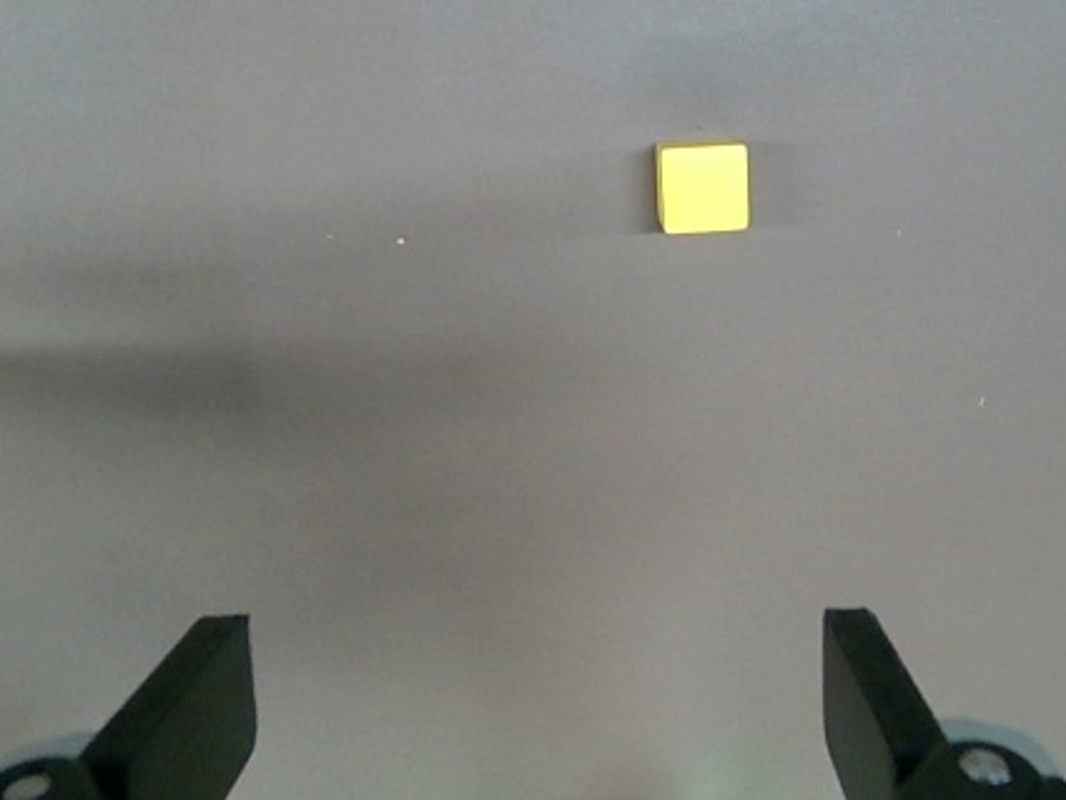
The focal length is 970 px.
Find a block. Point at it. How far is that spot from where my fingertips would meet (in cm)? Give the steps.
Where the fingertips would meet: at (539, 630), depth ~ 16.4 cm
Block: at (703, 189), depth ~ 55.9 cm
Forward = object depth - fingertip depth = 55.9 - 16.4 = 39.5 cm
Right of the fingertips ~ 6.8 cm
Down from the fingertips ~ -11.0 cm
Distance = sqrt(forward**2 + right**2 + down**2) = sqrt(39.5**2 + 6.8**2 + (-11.0)**2) = 41.6 cm
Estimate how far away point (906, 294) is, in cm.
62.3
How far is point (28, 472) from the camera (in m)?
0.649
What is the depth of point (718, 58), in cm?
59.2
